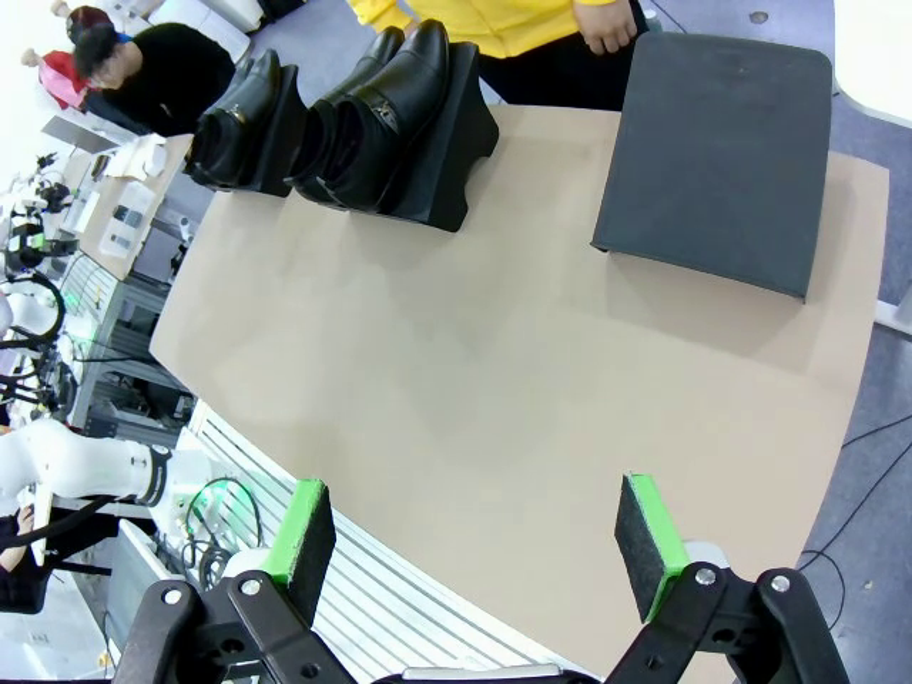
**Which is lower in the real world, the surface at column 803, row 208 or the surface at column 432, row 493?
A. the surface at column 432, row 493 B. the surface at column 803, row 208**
A. the surface at column 432, row 493

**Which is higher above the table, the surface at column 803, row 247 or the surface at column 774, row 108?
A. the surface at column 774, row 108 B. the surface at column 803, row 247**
A. the surface at column 774, row 108

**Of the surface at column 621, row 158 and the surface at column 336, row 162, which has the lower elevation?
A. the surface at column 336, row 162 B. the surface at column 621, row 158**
B. the surface at column 621, row 158

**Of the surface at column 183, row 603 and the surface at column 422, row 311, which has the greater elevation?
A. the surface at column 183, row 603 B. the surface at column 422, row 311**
A. the surface at column 183, row 603

